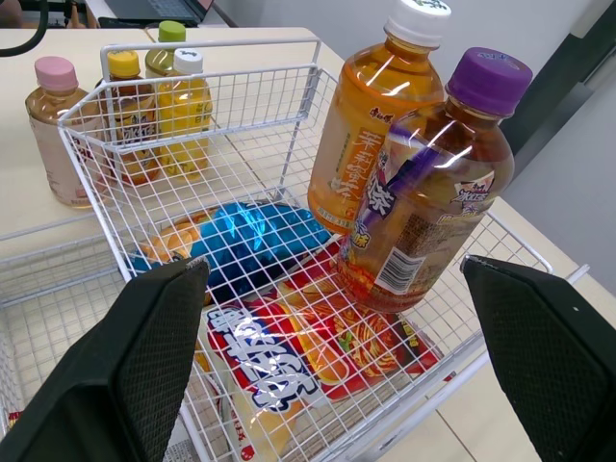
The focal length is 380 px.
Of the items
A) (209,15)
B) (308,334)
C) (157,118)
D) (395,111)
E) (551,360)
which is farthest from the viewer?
(209,15)

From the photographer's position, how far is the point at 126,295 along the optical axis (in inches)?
2.80

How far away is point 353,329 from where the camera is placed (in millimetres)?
307

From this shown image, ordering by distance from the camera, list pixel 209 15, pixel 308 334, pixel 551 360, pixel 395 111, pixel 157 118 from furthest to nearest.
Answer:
pixel 209 15 → pixel 157 118 → pixel 308 334 → pixel 395 111 → pixel 551 360

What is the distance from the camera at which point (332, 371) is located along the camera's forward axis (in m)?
0.288

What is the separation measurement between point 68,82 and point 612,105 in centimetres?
76.5

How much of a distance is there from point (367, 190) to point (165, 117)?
0.945 feet

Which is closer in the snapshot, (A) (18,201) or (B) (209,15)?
(A) (18,201)

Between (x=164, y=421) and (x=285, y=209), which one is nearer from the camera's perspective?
(x=164, y=421)

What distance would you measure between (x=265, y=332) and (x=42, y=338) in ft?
0.688

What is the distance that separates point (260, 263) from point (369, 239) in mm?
137

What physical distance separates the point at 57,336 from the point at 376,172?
0.319 meters

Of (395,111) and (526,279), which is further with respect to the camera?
(395,111)

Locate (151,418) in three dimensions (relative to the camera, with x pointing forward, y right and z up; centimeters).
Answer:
(6.8, -2.8, -3.3)

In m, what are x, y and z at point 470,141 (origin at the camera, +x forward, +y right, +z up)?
(0.177, 0.077, 0.045)

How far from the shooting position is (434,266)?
23.0cm

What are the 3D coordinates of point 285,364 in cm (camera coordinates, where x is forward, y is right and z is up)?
(27.9, -1.6, -9.6)

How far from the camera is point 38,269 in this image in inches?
14.58

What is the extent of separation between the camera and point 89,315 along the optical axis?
35.6cm

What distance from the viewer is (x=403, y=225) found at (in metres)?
0.208

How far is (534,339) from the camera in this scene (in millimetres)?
73

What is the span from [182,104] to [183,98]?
0.017 m

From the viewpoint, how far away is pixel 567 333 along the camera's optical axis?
0.065 m
